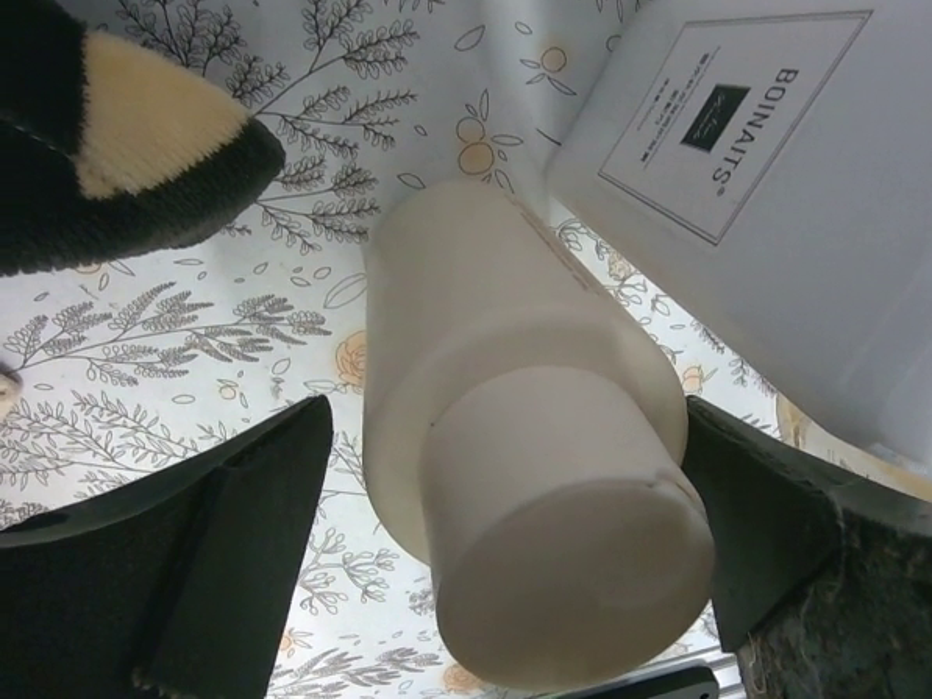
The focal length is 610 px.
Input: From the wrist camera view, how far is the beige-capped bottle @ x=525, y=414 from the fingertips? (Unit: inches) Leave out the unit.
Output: 2.0
